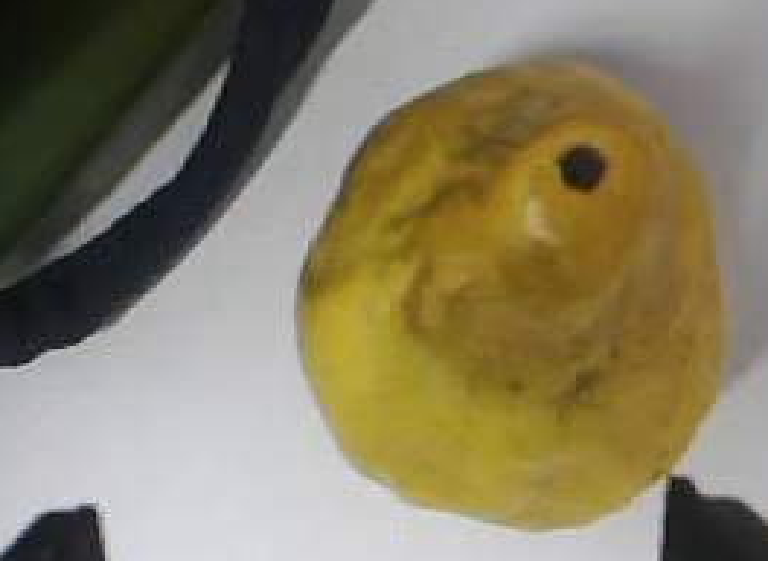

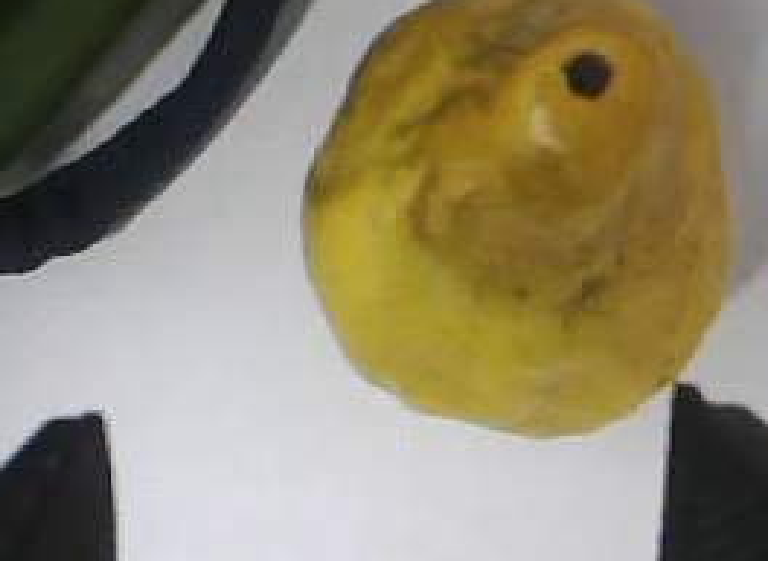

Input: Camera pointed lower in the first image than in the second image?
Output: No
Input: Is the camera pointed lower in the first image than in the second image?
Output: No
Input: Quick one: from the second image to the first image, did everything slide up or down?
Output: Down
